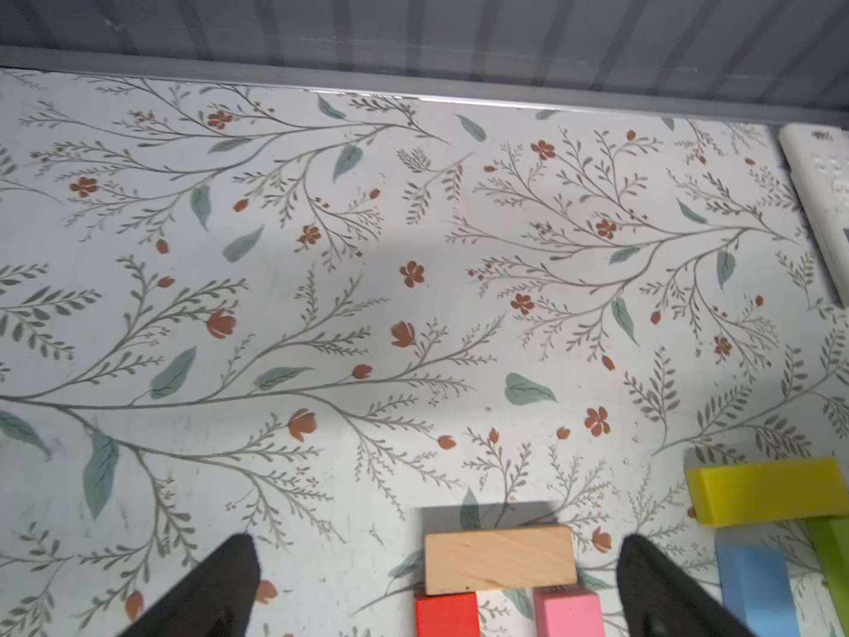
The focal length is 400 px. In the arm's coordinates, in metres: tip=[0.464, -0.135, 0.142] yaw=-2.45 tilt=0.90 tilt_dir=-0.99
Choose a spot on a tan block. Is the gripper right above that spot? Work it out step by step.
Tan block: pixel (499, 558)
Where the gripper would land: (402, 533)
Error right in the picture ≈ 0.048 m
Error up in the picture ≈ -0.010 m
Picture right, in the arm's axes = (cos(yaw), sin(yaw)) = (cos(-2.45), sin(-2.45)) = (-0.770, -0.638)
Picture up, in the arm's axes = (-sin(yaw), cos(yaw)) = (0.638, -0.770)
Move = error right × picture right + error up × picture up = 0.048 × (-0.770, -0.638) + (-0.010) × (0.638, -0.770) = (-0.043, -0.023) m
Goal = tip + move = (0.464, -0.135) + (-0.043, -0.023) = (0.421, -0.158) m
Length of the move = √((-0.043)² + (-0.023)²) = 0.049 m
Lined up (within 0.02 m)? 0.049 ≥ 0.02, so no
